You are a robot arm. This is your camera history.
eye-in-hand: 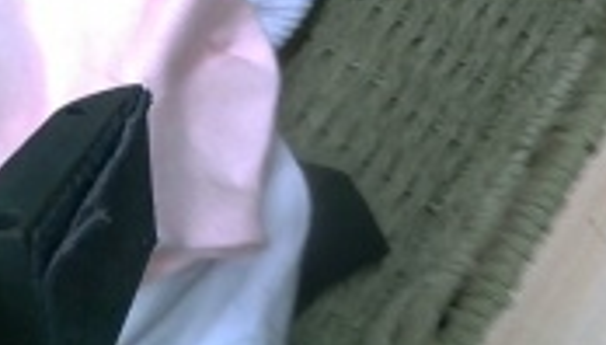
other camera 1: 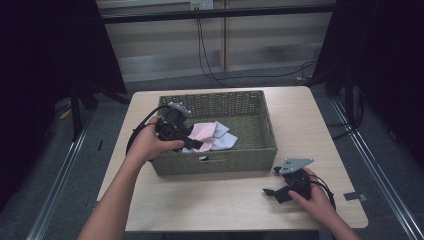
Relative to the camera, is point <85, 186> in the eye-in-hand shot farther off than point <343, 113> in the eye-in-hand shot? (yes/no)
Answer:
No
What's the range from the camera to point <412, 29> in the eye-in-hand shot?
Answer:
0.265 metres
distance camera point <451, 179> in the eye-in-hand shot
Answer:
0.254 metres
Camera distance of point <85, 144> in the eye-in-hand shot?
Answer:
0.084 metres
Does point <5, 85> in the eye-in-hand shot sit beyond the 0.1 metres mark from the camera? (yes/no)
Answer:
Yes
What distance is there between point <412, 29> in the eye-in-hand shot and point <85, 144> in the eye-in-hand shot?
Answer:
0.197 metres
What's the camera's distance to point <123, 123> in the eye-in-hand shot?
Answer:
0.092 metres
